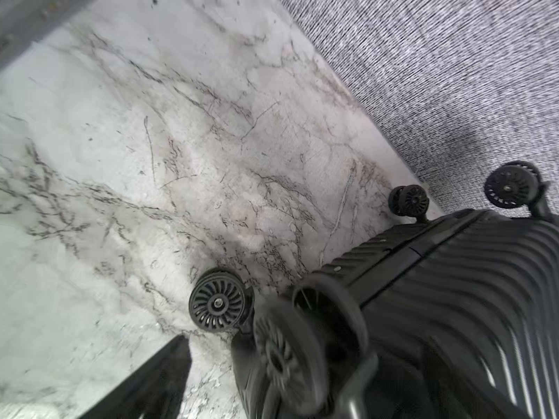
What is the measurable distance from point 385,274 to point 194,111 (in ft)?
0.843

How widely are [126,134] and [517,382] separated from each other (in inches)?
14.20

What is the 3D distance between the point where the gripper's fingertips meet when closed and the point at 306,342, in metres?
0.016

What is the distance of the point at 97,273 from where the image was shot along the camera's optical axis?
8.89 inches

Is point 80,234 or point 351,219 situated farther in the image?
point 351,219

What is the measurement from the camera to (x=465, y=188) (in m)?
0.452

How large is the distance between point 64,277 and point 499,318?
13.48 inches

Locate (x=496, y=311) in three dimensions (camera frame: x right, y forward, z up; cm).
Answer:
(15.4, 15.1, -6.8)

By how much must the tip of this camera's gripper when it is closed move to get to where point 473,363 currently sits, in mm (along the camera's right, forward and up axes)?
(109, 36, -35)

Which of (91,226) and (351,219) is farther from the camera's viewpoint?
(351,219)

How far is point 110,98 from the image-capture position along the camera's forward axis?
23.8cm

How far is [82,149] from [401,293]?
303mm

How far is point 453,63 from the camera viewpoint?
0.306 meters

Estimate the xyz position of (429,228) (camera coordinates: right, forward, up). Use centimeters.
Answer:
(19.6, 28.8, -2.3)

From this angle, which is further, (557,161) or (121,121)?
(557,161)

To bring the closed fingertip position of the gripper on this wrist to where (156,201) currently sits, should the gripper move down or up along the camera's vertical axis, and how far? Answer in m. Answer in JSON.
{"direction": "up", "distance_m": 0.059}

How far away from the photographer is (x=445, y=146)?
400mm

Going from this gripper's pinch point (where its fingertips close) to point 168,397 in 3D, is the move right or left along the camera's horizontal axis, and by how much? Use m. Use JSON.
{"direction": "left", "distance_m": 0.047}

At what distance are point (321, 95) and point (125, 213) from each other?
0.964 ft

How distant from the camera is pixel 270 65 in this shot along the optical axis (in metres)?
0.318

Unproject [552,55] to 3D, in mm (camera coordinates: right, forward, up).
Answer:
(325, 253, 173)

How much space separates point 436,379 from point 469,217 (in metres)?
0.282

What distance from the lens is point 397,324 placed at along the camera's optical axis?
0.158m

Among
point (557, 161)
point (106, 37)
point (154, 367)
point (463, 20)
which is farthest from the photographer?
point (557, 161)

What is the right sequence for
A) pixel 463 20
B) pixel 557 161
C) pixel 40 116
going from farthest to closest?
pixel 557 161 → pixel 463 20 → pixel 40 116

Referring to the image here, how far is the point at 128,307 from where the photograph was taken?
0.235 m

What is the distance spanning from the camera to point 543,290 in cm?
17.4
